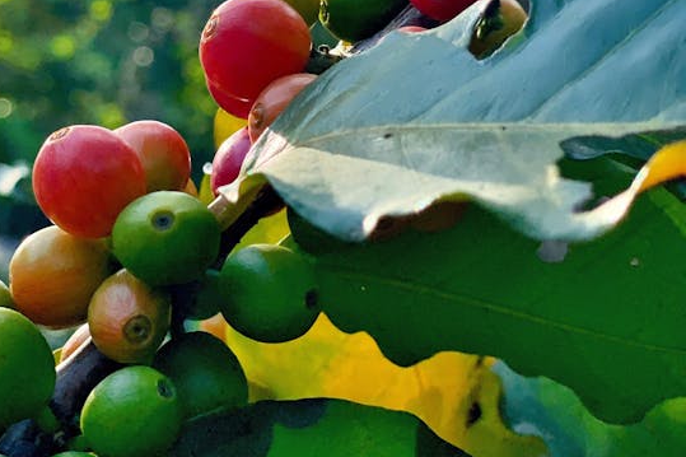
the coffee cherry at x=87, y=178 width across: 1.4 centimeters
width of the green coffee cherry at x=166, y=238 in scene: 1.3 centimeters
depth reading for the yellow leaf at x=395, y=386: 23.4 centimeters
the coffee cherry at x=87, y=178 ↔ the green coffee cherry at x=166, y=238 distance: 1.7 centimeters
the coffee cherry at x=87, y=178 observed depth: 20.6 centimeters
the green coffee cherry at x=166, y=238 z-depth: 19.4 centimeters
